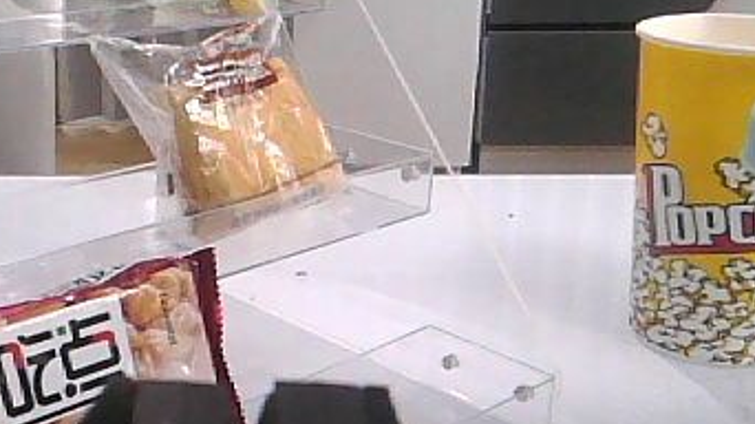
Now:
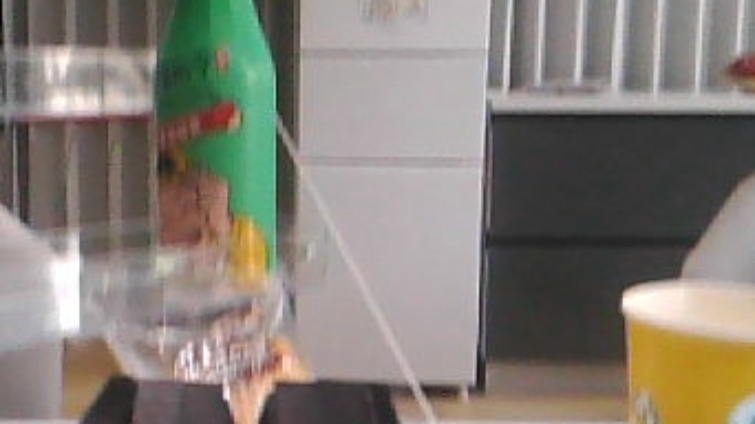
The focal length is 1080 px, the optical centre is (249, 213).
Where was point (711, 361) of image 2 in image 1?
[727, 75]
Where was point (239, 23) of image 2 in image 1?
out of view
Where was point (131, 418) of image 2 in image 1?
on the gripper
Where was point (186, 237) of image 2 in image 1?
out of view
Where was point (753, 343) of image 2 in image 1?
out of view
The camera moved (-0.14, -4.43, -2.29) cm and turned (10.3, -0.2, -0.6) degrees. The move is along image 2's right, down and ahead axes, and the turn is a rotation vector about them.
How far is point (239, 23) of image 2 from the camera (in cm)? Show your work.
In image 1: out of view, so can't triangulate
Estimated depth ≈ 55.2 cm
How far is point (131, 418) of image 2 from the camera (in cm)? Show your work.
In image 1: it moves with the camera, so can't triangulate
Estimated depth ≈ 10.5 cm
